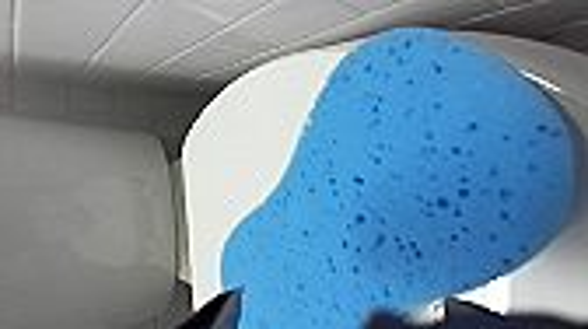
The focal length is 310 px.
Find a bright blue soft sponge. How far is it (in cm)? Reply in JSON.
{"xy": [418, 201], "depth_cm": 13.2}
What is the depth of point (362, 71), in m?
0.15
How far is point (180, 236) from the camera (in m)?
0.53
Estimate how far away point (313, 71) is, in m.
0.26
